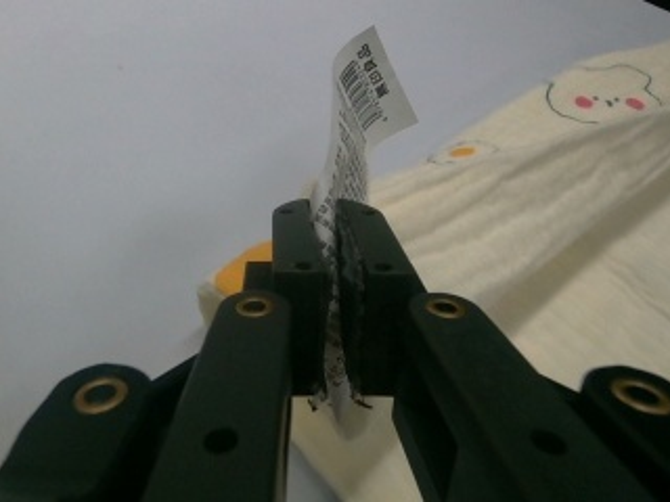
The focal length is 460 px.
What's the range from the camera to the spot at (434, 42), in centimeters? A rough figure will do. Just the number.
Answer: 29
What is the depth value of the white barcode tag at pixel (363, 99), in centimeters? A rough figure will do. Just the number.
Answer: 12
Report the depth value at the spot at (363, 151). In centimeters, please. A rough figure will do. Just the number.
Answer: 12
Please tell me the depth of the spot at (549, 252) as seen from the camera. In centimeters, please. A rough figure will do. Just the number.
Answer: 20
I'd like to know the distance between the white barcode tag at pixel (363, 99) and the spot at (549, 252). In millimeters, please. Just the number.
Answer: 122
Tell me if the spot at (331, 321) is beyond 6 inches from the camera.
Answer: No.
